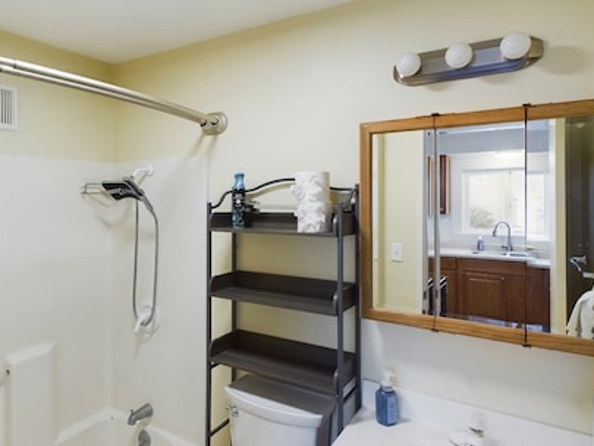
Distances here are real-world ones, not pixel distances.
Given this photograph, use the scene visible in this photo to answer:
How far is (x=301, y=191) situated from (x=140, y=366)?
150 centimetres

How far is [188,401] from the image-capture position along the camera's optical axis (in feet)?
6.99

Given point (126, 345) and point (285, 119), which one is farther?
point (126, 345)

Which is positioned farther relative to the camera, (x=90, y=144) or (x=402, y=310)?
(x=90, y=144)

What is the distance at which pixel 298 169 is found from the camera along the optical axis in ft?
6.03

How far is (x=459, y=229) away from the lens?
1.57 metres

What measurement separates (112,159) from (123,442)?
1.68 meters

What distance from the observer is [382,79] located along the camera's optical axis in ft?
5.49

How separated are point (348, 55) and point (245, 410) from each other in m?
1.56

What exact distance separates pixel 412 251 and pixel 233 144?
962 mm

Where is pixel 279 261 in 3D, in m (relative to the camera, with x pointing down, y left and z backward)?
(0.18, 0.10, -1.90)

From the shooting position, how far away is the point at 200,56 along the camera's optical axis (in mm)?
2040

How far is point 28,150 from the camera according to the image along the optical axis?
1.91 metres

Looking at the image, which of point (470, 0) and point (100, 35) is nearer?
point (470, 0)

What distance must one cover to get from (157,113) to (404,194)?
4.65 feet

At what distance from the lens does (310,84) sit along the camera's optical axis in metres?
1.80

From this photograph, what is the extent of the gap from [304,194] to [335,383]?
0.73m

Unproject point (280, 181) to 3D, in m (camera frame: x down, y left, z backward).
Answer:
(-0.20, 0.09, -1.86)

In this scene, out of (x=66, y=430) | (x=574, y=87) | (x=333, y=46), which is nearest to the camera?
(x=574, y=87)

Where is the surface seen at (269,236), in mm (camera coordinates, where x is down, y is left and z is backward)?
(63, 145, -1920)

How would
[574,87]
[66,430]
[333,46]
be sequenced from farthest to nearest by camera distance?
[66,430], [333,46], [574,87]

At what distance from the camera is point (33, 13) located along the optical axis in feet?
5.40

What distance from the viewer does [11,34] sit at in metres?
1.82
